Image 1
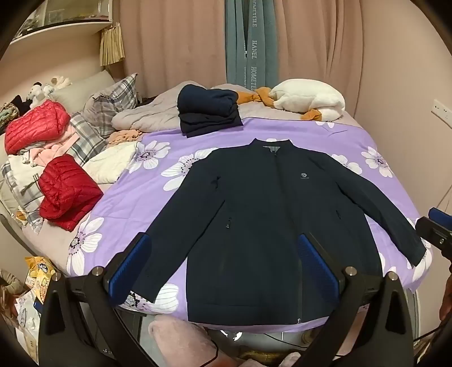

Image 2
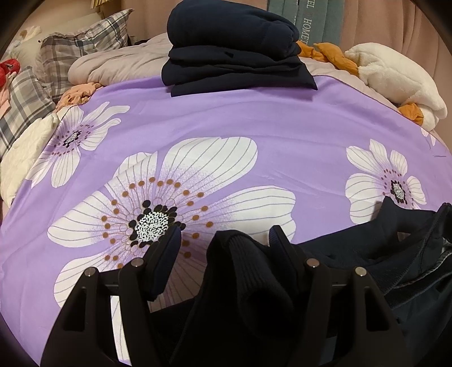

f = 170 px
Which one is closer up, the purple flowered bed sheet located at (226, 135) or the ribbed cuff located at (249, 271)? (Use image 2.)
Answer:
ribbed cuff
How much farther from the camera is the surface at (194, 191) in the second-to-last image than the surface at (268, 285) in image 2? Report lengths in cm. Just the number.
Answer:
44.2
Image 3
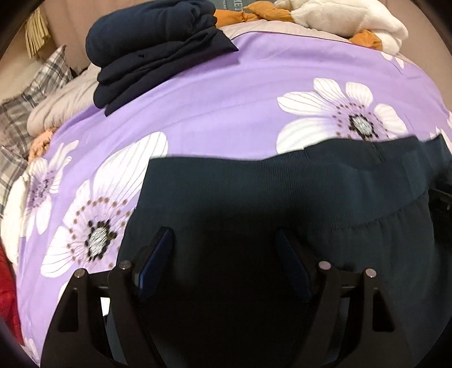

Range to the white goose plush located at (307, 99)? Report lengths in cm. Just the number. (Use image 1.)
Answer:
81.9
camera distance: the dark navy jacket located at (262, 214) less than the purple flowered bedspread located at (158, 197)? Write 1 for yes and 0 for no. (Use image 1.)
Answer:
1
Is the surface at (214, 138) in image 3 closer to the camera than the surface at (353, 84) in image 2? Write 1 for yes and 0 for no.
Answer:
1
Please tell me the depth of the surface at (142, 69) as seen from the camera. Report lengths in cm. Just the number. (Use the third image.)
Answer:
24.4
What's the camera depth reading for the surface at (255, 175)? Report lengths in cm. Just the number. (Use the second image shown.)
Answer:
17.7
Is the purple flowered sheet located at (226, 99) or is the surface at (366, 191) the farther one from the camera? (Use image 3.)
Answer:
purple flowered sheet located at (226, 99)
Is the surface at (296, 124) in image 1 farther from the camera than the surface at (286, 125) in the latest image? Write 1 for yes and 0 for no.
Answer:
1
